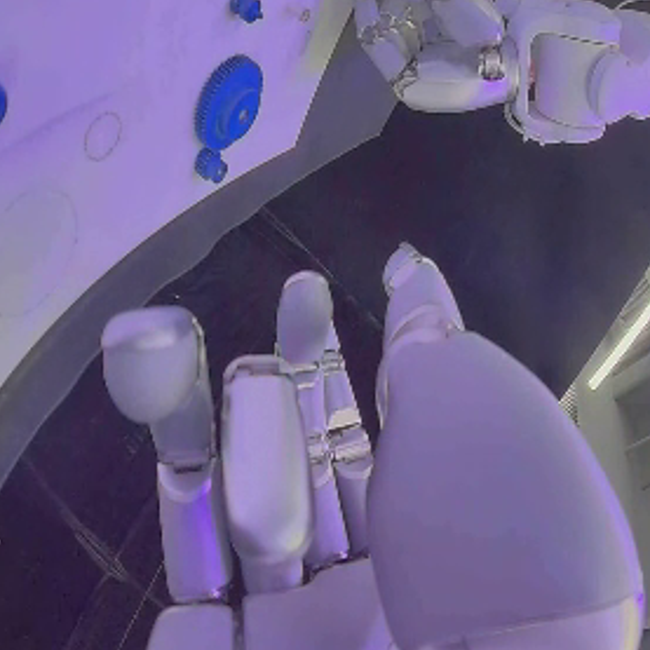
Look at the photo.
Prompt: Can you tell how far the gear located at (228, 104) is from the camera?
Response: 8.2 in

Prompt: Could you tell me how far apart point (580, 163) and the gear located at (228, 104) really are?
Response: 35.9 in

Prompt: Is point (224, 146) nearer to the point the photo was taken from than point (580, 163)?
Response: yes

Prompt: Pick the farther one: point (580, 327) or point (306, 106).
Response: point (580, 327)

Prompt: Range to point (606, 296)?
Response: 30.9 in

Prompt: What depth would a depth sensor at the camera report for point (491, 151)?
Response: 29.1 in

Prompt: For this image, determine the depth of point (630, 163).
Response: 22.5 in

